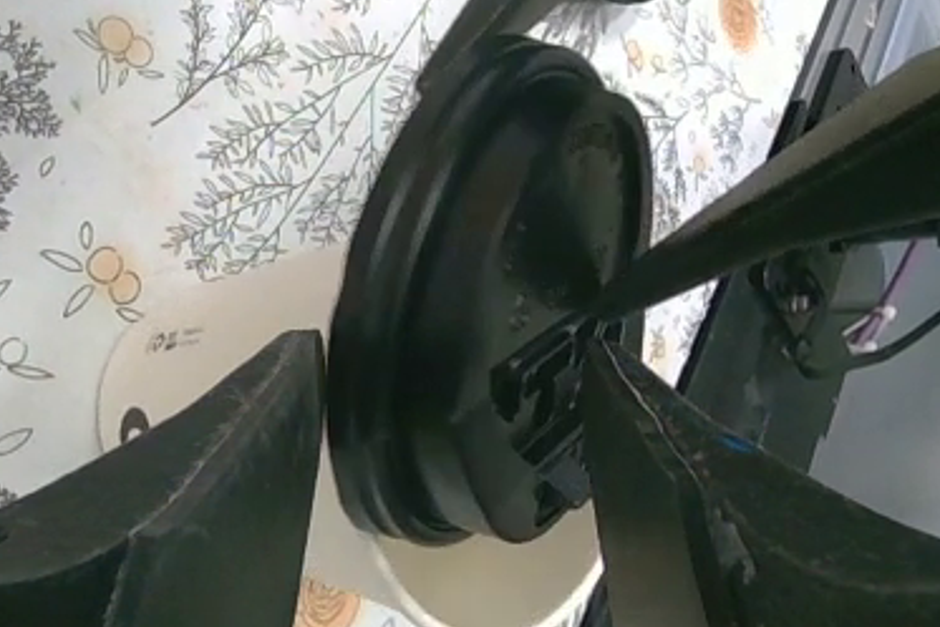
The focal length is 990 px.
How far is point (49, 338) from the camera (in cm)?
24.0
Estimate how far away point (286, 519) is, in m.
0.118
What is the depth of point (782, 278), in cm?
51.8
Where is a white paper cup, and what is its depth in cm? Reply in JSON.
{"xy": [485, 595], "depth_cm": 19.1}
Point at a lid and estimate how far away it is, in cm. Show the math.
Location: (507, 207)
Edges: (439, 543), (551, 47)
Apparent span = sqrt((551 - 439)^2 + (543 - 47)^2) = 508 px
Real span ≈ 8.3 cm
Depth = focal length * real span / apparent span = 990 * 8.3 / 508 = 16.2 cm
